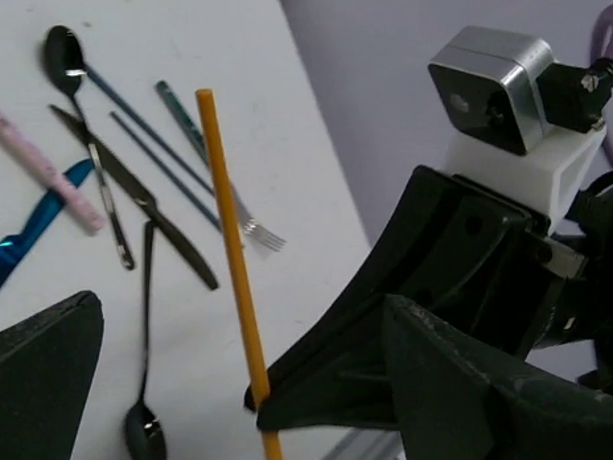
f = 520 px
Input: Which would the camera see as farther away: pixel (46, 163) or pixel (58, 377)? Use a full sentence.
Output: Between pixel (46, 163) and pixel (58, 377), the one lying at greater depth is pixel (46, 163).
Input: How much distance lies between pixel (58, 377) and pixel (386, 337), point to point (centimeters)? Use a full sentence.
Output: In the real scene, pixel (58, 377) and pixel (386, 337) are separated by 8.4 cm, point to point.
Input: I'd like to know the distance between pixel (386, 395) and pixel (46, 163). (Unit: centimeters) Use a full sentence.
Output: The estimated distance from pixel (46, 163) to pixel (386, 395) is 30.0 cm.
